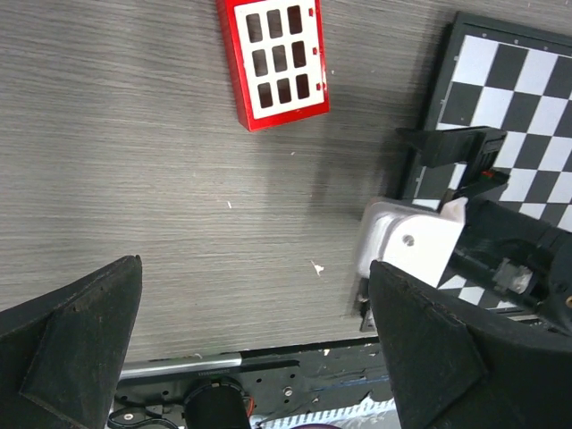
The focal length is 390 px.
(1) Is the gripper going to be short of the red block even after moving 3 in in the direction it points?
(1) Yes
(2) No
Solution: (1) Yes
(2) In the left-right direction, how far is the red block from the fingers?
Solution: 0.3 in right
